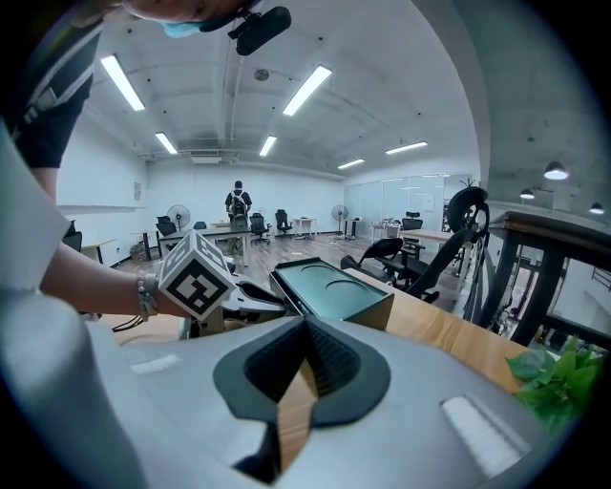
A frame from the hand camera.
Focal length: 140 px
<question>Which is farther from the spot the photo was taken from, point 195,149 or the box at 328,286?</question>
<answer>point 195,149</answer>
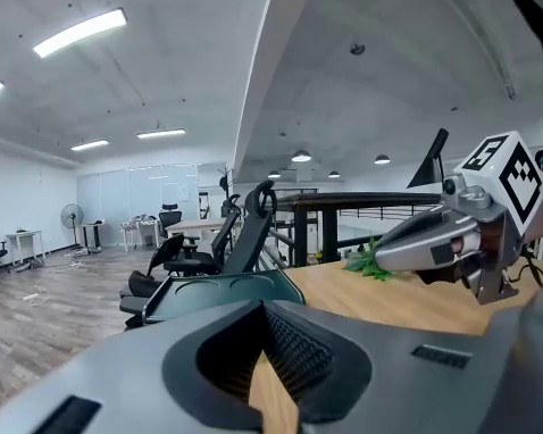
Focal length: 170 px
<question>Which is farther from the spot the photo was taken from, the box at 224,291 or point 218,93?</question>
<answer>point 218,93</answer>
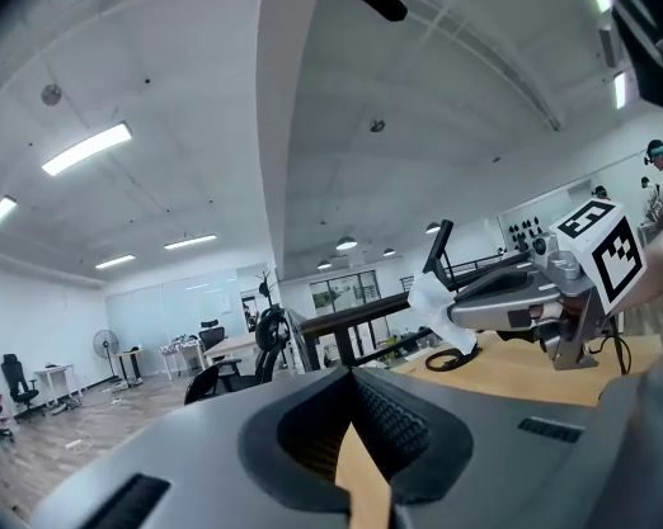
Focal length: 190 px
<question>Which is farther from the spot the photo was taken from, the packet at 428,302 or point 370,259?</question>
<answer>point 370,259</answer>
